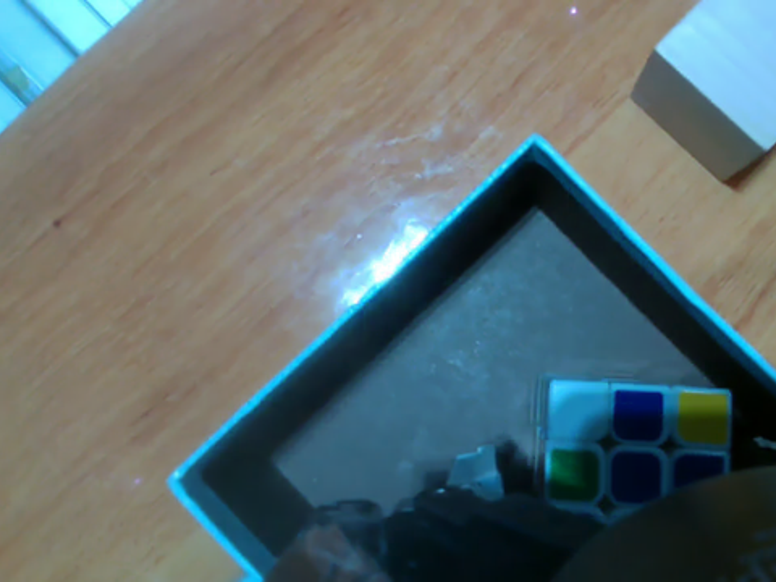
Where would the multicoloured puzzle cube located at [634, 437] land, top or bottom, once the image is given a quarter-turn clockwise?
Answer: bottom
If the robot shifts sideways to the camera's right, does it go away from or toward the multicoloured puzzle cube located at [634, 437]?
Answer: toward
